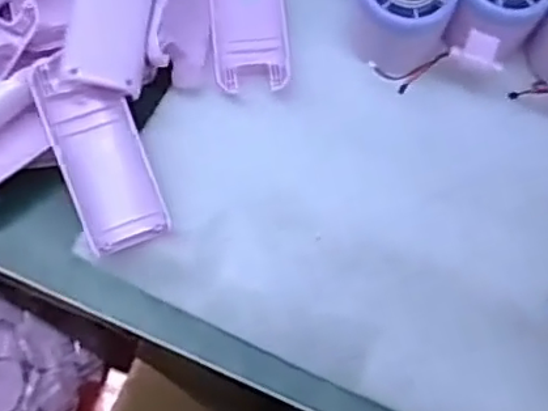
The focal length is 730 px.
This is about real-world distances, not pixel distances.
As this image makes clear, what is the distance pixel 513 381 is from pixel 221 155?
0.201 metres

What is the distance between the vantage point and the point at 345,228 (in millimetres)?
408

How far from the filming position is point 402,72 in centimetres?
41.6

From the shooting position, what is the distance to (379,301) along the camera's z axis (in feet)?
1.310

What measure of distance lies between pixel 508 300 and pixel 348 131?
0.128m

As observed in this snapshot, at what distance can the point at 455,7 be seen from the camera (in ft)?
1.314

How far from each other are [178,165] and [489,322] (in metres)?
0.193

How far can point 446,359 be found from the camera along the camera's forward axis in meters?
0.387

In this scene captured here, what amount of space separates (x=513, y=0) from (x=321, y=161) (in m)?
0.138

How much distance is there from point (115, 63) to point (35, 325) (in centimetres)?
20.4

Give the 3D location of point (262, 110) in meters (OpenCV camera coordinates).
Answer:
(-0.006, -0.055, 0.420)

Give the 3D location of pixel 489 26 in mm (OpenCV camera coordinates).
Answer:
(122, -100, 403)

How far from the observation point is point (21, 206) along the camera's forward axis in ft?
1.408

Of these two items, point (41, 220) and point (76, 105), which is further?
point (41, 220)

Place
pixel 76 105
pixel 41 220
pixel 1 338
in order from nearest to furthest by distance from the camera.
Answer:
1. pixel 76 105
2. pixel 41 220
3. pixel 1 338

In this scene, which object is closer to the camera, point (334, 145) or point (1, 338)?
point (334, 145)

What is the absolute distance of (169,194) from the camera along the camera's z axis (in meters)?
0.415

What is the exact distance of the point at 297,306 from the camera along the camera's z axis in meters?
0.400

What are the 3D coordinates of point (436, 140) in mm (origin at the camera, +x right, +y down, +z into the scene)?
(93, -37, 411)

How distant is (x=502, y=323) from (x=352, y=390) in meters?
0.089

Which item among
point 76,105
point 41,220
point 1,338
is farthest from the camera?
point 1,338

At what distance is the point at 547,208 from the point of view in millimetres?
406
